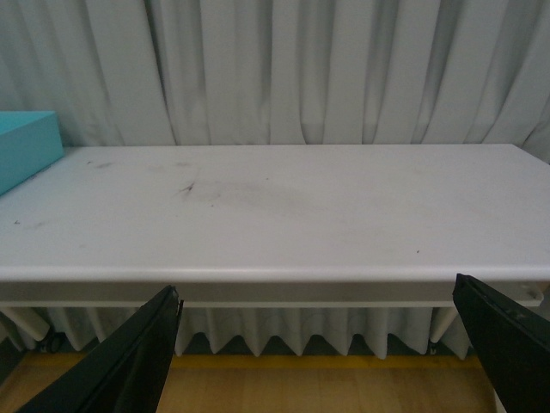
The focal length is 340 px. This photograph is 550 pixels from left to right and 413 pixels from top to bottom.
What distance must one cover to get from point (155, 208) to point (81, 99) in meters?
0.352

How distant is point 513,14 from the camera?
2.050 ft

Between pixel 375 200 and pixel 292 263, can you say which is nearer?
pixel 292 263

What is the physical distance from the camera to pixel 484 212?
537 mm

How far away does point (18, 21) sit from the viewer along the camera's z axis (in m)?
0.639

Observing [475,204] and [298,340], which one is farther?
[298,340]

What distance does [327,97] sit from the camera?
2.245ft

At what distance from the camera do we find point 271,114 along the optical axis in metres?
0.715

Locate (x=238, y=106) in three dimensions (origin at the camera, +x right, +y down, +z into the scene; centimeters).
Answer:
(-7.6, -21.4, 70.2)

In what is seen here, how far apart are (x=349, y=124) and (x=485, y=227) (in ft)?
1.007

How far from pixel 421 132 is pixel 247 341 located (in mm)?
694

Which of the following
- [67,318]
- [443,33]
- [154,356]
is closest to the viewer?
[154,356]

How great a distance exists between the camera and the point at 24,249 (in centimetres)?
47.4

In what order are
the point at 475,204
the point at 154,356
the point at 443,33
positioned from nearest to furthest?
the point at 154,356
the point at 475,204
the point at 443,33

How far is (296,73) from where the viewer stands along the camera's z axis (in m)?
0.674

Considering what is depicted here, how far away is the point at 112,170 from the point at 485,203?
67.9 cm

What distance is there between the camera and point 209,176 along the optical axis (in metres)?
0.647

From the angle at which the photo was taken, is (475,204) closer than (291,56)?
Yes

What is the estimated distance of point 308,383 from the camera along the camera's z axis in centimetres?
93.4

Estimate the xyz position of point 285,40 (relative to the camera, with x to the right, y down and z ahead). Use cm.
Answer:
(1.9, -31.5, 63.2)

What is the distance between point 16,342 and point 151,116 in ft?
2.372

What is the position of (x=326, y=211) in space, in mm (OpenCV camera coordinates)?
(80, 1, 543)

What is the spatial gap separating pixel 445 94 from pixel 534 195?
0.253m
